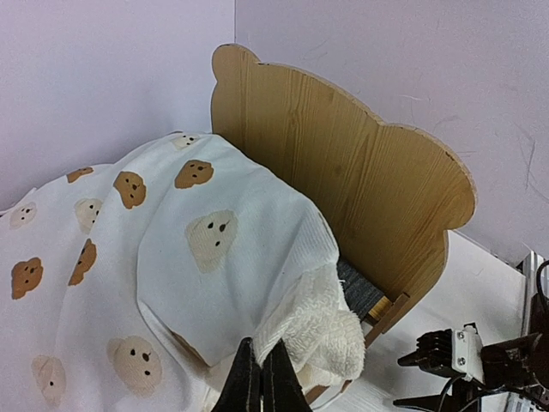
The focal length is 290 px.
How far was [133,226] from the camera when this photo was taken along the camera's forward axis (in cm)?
26.2

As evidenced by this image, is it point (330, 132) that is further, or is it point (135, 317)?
point (330, 132)

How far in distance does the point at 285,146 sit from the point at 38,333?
329 mm

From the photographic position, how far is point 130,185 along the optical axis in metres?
0.290

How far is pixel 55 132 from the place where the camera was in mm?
363

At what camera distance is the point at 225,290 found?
0.181 m

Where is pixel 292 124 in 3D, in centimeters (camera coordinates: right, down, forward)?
(2.9, -8.3, 30.9)

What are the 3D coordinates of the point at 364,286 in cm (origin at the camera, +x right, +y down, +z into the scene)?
(11.1, 9.6, 30.5)

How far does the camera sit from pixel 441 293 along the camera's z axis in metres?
0.382

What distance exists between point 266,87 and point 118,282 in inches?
9.98

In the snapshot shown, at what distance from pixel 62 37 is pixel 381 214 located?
47.0 cm

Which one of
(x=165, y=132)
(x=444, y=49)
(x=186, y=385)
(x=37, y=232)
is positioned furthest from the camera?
(x=165, y=132)

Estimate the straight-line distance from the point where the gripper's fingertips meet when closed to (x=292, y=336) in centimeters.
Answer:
1.1

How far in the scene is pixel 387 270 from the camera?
29.0 cm

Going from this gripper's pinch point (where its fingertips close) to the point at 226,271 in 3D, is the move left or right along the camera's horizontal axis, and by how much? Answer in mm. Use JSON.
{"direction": "left", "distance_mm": 26}

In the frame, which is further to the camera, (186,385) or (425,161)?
(425,161)

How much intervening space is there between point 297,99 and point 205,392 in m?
0.270

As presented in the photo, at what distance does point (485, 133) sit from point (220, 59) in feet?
1.401

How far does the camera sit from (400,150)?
218 millimetres

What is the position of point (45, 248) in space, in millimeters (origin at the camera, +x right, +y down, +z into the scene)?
(-244, 53, 256)

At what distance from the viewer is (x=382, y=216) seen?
0.266 meters

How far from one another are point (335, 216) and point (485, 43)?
0.348 meters

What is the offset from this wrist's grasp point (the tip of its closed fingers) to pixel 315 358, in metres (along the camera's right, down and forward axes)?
(0.018, 0.005, 0.003)

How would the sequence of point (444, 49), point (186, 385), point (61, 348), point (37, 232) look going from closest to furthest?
1. point (186, 385)
2. point (61, 348)
3. point (37, 232)
4. point (444, 49)

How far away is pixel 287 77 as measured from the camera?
0.926 feet

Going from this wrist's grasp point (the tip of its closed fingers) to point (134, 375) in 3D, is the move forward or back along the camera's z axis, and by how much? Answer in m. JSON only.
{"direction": "forward", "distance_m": 0.071}

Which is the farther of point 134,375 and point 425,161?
point 425,161
